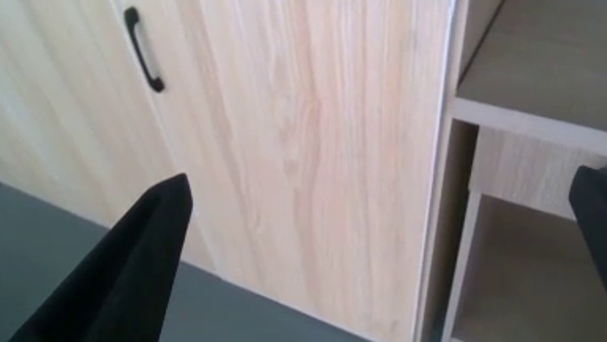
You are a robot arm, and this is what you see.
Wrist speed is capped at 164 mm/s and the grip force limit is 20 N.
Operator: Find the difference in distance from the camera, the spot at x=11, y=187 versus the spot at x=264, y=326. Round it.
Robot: 10 in.
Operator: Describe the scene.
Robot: Pale wood-grain cabinet doors fill much of the view, with a black handle near the top left. Open shelving stands on the right, and the floor is dark grey. Two black gripper fingers reach in from the left and right edges.
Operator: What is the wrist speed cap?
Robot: The wrist speed is capped at 164 mm/s.
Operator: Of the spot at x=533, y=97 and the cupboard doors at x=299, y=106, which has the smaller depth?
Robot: The nearer one is the spot at x=533, y=97.
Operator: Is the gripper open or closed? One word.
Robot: Open
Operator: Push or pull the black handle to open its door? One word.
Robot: Pull
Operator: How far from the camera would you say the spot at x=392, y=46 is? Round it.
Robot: Depth: 19 in.
